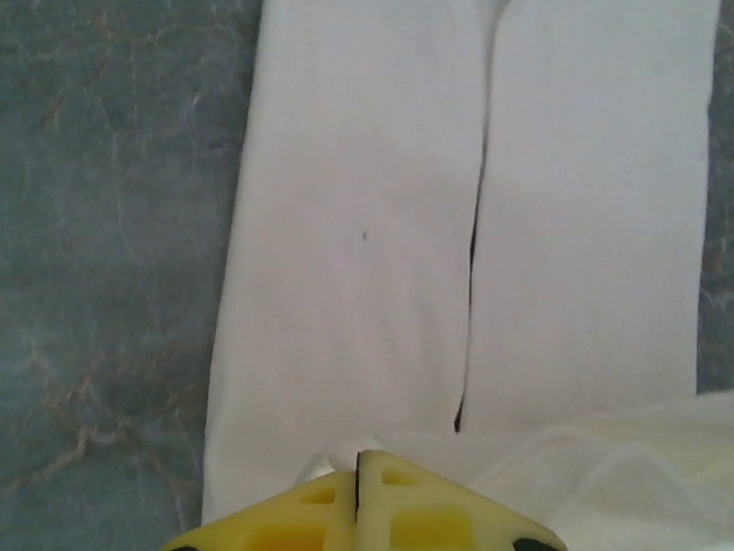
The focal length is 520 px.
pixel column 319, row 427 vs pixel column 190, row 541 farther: Pixel column 319, row 427
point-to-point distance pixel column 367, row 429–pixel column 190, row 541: 14.3 cm
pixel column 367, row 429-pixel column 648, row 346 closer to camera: Pixel column 367, row 429
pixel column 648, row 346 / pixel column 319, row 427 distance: 17.3 cm
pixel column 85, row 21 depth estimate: 17.2 cm
